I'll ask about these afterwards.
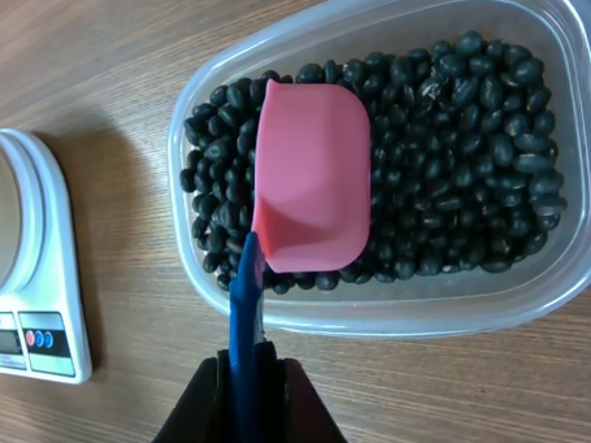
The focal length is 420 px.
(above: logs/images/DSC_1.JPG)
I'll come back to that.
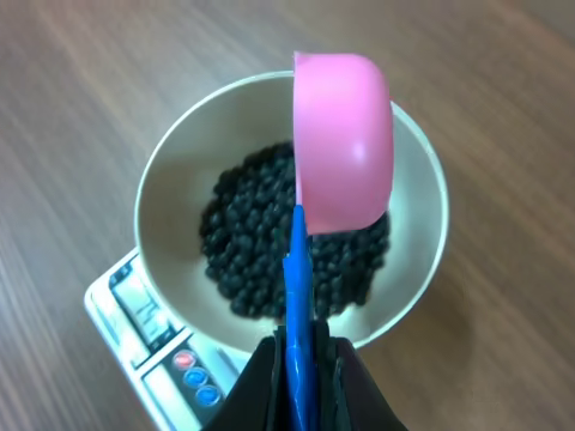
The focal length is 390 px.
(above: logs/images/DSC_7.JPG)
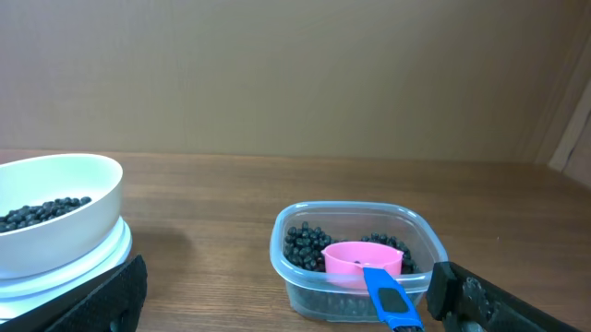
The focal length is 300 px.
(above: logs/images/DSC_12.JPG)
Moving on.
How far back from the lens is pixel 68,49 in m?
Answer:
0.552 m, roughly.
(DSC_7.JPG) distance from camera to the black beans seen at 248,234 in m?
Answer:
The black beans seen at 248,234 sits about 0.255 m away.
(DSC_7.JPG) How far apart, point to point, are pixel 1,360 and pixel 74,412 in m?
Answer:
About 0.071 m apart.
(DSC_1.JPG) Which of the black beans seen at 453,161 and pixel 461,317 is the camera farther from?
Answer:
The black beans seen at 453,161 is more distant.
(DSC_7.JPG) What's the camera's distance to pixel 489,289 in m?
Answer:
Close to 0.280 m.
